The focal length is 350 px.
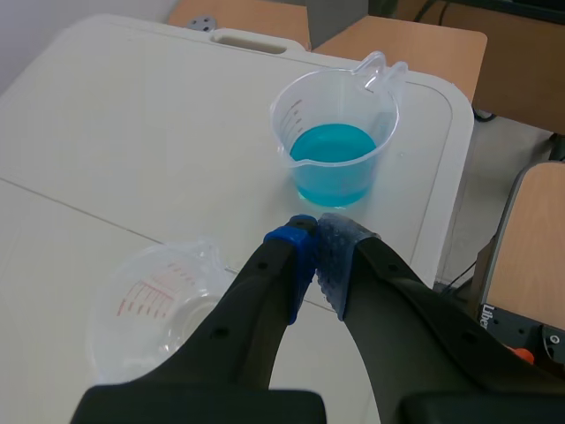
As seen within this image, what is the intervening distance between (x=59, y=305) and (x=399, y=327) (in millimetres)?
330

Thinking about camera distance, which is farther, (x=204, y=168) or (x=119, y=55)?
(x=119, y=55)

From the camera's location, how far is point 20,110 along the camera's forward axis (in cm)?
42.6

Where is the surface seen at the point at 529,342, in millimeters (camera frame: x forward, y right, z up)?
(432, 307, -155)

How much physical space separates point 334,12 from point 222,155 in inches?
21.47

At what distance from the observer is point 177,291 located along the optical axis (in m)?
0.24

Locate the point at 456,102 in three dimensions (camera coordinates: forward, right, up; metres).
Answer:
(0.347, 0.173, 0.118)

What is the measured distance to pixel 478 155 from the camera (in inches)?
49.95

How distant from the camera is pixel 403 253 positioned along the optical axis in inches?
11.39

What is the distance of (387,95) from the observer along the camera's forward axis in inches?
10.63

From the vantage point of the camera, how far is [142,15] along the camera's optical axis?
2.525 ft

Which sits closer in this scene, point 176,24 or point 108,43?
point 108,43

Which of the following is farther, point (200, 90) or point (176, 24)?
point (176, 24)

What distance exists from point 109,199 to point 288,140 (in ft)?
0.63

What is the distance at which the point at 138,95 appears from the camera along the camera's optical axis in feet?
1.35

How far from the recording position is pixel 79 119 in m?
0.41

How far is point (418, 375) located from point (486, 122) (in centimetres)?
152.0
